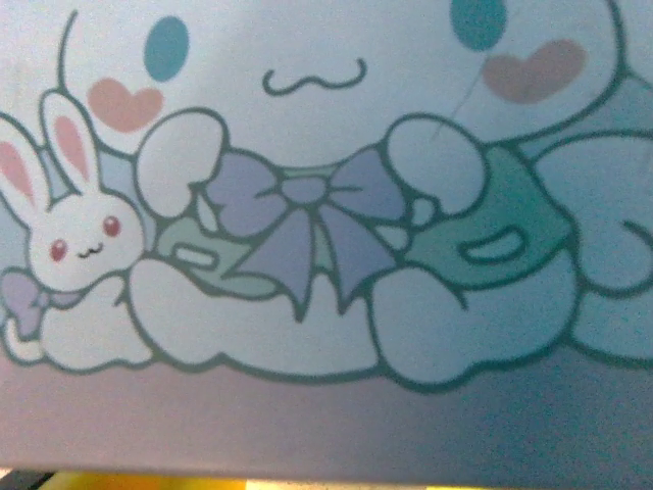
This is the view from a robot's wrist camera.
Prompt: Where along the depth axis is the spot at pixel (177, 448), counting from the camera? A rough figure will do.
Response: ~3 cm

Prompt: Looking at this photo, what's the depth of the spot at pixel (144, 438)? A rough figure will do.
Response: ~4 cm

Prompt: Find the distance between the spot at pixel (195, 449) and the camera. A rough figure will do.
Response: ~3 cm

Prompt: From this vantage point, how far off is the spot at pixel (191, 444)? A rough figure will do.
Response: ~3 cm

